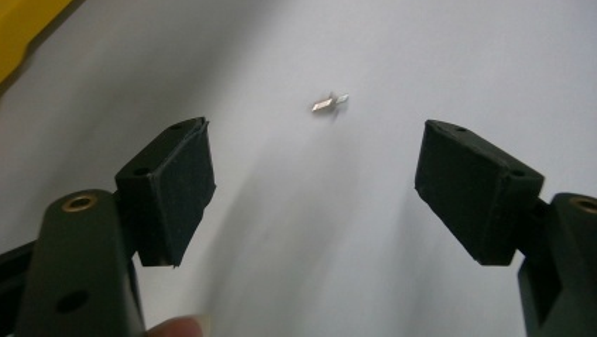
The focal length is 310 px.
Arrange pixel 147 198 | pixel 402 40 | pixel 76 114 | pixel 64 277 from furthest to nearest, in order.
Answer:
pixel 402 40
pixel 76 114
pixel 147 198
pixel 64 277

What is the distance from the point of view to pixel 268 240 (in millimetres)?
129

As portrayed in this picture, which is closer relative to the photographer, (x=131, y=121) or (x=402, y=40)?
(x=131, y=121)

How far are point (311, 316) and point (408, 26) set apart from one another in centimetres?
15.3

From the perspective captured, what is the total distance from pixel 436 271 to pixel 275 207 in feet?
0.239

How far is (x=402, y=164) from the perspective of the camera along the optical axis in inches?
5.56

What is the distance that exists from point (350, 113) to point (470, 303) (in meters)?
0.097

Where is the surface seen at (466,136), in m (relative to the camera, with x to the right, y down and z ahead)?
(0.052, -0.010, 0.095)

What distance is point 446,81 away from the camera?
15.6cm

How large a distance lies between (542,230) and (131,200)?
0.325ft

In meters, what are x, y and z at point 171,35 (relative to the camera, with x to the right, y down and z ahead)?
(-0.065, -0.068, 0.156)

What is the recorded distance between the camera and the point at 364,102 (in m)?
0.150

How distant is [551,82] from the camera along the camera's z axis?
159 mm

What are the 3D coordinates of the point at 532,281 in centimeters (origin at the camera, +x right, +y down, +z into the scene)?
(5.5, 2.6, 7.1)

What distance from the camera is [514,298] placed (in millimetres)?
127

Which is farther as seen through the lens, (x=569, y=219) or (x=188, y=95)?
(x=188, y=95)

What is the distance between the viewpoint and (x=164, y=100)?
145mm

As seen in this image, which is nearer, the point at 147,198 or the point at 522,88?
the point at 147,198

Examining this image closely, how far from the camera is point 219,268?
0.124 m

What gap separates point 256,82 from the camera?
0.150 meters

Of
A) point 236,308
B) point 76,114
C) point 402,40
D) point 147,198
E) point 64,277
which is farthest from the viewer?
point 402,40

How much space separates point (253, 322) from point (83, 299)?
0.263 ft

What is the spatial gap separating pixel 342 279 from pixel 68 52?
6.69 inches
